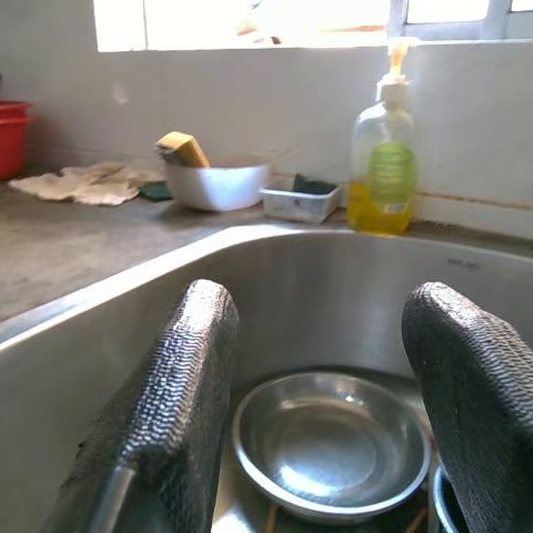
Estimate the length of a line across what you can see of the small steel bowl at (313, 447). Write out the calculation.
Physical size ≈ 17.7 cm
Opposite edges: (234, 447), (429, 447)
Size in the image = 429 - 234 = 195 px
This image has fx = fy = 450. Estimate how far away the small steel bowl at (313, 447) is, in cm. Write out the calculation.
Distance = focal length * physical size / size in the image = 450 * 17.7 / 195 = 40.8 cm
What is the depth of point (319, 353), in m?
0.514
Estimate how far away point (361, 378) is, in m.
0.511
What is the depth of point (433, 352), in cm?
8.6
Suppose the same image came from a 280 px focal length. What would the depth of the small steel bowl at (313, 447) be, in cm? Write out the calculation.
Distance = focal length * physical size / size in the image = 280 * 17.7 / 195 = 25.4 cm
